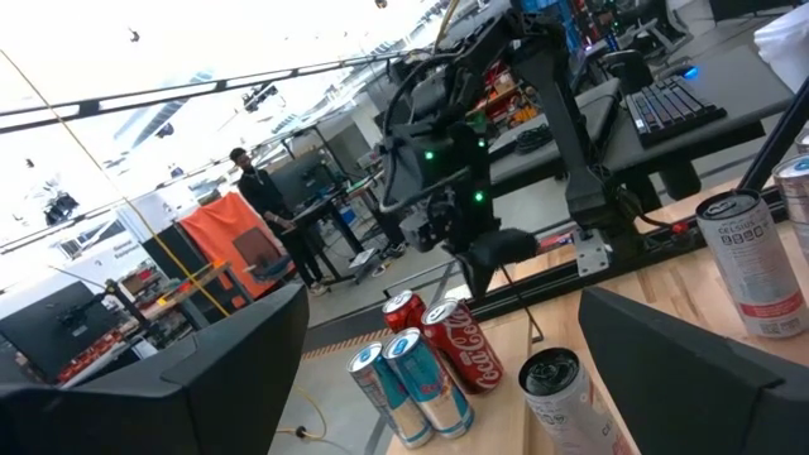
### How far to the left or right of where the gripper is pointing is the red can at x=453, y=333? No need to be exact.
right 4cm

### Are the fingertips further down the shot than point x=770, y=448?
no

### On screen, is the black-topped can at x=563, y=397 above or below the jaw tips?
below

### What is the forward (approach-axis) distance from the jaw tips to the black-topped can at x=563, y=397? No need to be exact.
16cm

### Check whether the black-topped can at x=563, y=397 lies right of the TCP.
yes

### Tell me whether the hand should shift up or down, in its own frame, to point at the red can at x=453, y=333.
down

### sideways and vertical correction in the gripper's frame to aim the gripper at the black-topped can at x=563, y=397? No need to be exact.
right 11cm, down 18cm

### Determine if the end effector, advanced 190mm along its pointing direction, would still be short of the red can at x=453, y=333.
yes

